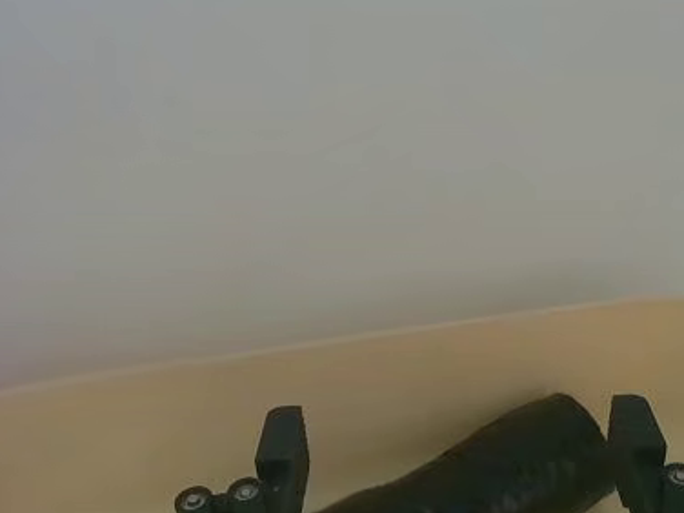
(1) Work out how far the surface at (x=426, y=428) is from the camera's viewpoint. Answer in mm.
Solution: The surface at (x=426, y=428) sits about 288 millimeters away.
(2) Measured from the camera, is the surface at (x=40, y=366) farther than the surface at (x=552, y=93)?
Solution: Yes
(3) Could you work out the distance between the surface at (x=139, y=160) and the surface at (x=402, y=239), in mm?
Solution: The distance is about 104 millimeters.
(4) distance from the surface at (x=426, y=428) to the surface at (x=97, y=375), in mm?
Solution: Around 127 millimeters.
(5) depth of the surface at (x=402, y=239)
Answer in mm.
Solution: It's roughly 294 millimeters from the lens.
(6) What's the 3D distance the surface at (x=552, y=93) to the surface at (x=422, y=151), in mm?
Solution: Roughly 54 millimeters in a straight line.
(7) Give me the range from the camera to the surface at (x=97, y=375). Answer in mm.
Solution: About 270 millimeters from the camera.
(8) Tell me the distance from the viewpoint to the surface at (x=139, y=160). Answer in mm.
Solution: Looks like 268 millimeters.
